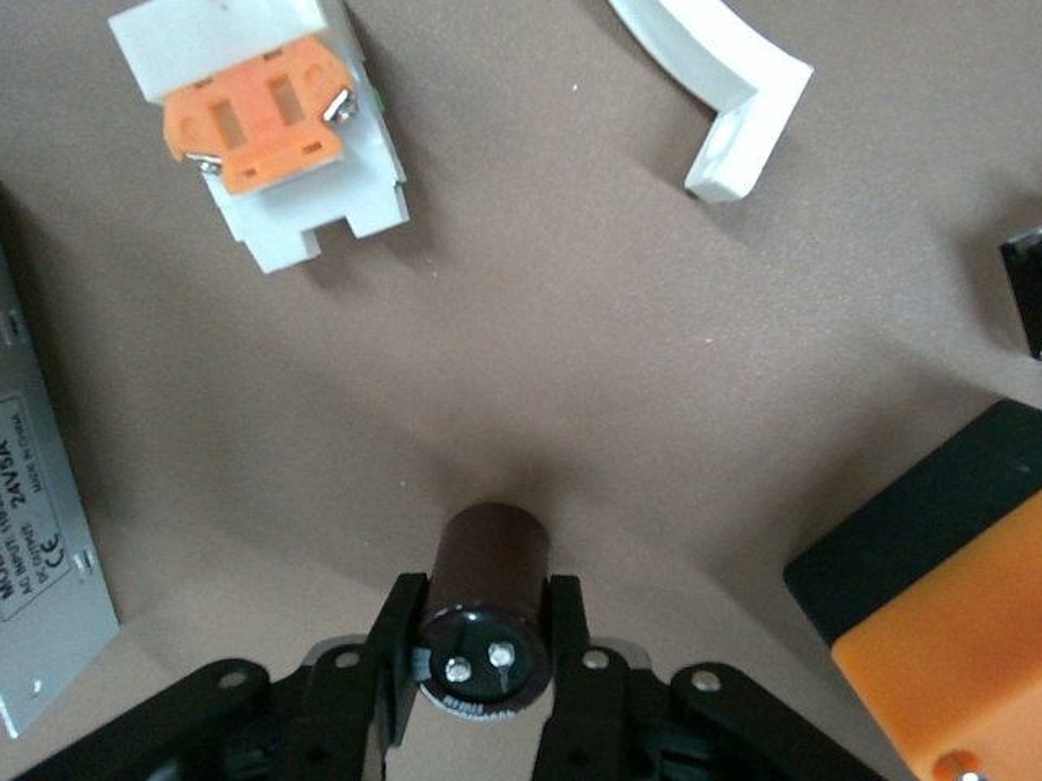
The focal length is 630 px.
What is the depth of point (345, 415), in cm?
16.1
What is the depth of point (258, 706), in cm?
10.8
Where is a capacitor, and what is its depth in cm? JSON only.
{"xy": [482, 650], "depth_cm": 13.1}
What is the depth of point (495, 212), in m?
0.146
